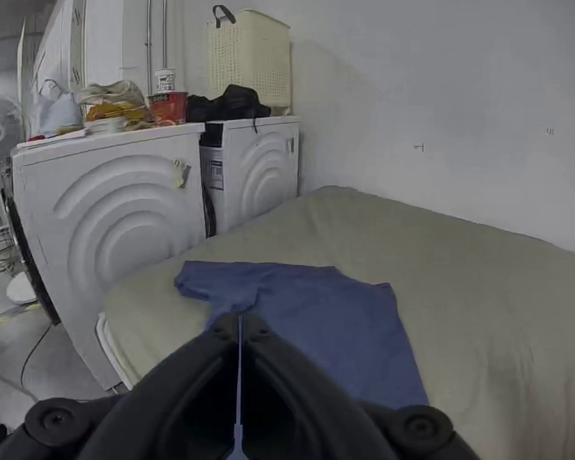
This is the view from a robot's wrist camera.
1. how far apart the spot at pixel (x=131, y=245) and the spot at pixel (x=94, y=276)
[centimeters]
13.4 centimeters
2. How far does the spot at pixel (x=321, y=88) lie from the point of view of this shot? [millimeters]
1232 millimeters
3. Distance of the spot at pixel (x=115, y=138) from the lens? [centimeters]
49.6 centimeters
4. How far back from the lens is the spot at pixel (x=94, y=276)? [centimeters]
53.8 centimeters
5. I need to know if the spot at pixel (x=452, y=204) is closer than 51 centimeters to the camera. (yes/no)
no
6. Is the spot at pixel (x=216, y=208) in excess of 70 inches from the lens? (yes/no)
no
